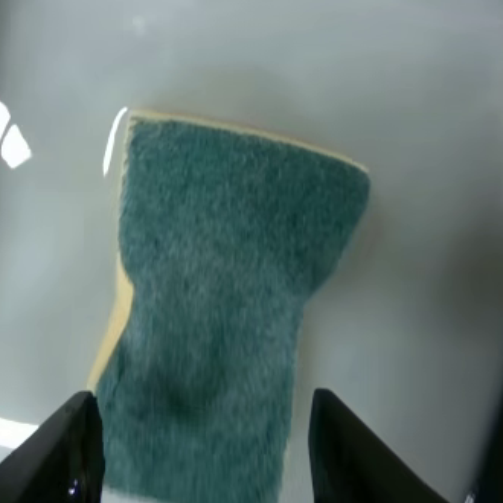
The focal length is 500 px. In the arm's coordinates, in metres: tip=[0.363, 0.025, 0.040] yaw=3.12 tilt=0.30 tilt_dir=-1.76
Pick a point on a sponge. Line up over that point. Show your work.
Sponge: at (244, 203)
Where the gripper would land: (197, 376)
Gap right in the image: about 0.010 m
Gap up in the image: about 0.040 m
Image right, in the arm's axes = (cos(yaw), sin(yaw)) = (cos(3.12), sin(3.12)) = (-1.000, 0.022)
Image up, in the arm's axes = (-sin(yaw), cos(yaw)) = (-0.022, -1.000)
Move = gap right * image right + gap up * image up = 0.010 * (-1.000, 0.022) + 0.040 * (-0.022, -1.000) = (-0.011, -0.040) m
New position = tip + move = (0.363, 0.025) + (-0.011, -0.040) = (0.352, -0.015) m
Distance to move = sqrt((-0.011)^2 + (-0.040)^2) = 0.041 m
Already lined up (within 0.02 m)? 0.041 >= 0.02, so no
